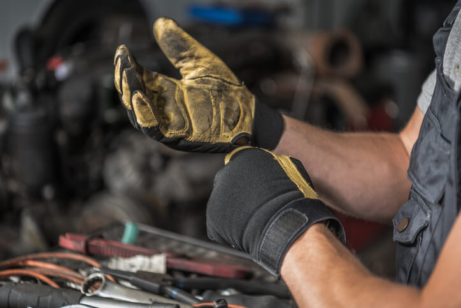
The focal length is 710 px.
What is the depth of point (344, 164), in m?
0.90
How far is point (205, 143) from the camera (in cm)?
80.8
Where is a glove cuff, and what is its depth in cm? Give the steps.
Location: (292, 231)
Opposite edges: (255, 259), (326, 206)
Size in the image = √((326 − 255)² + (259 − 206)²) = 89 px
Physical size ≈ 8.5 cm
Distance = focal length × physical size ÷ size in the image = 710 × 8.5 ÷ 89 = 67.8 cm
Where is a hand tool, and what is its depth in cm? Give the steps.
Location: (196, 282)
Opposite edges: (95, 269), (290, 294)
Size in the image = √((290 − 95)² + (294 − 269)²) = 197 px
Physical size ≈ 22.9 cm
Distance = focal length × physical size ÷ size in the image = 710 × 22.9 ÷ 197 = 82.5 cm
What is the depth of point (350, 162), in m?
0.91
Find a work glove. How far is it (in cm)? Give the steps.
Location: (191, 98)
Opposite edges: (115, 58), (277, 141)
Size in the image = √((277 − 115)² + (141 − 58)²) = 182 px
Physical size ≈ 20.8 cm
Distance = focal length × physical size ÷ size in the image = 710 × 20.8 ÷ 182 = 81.1 cm
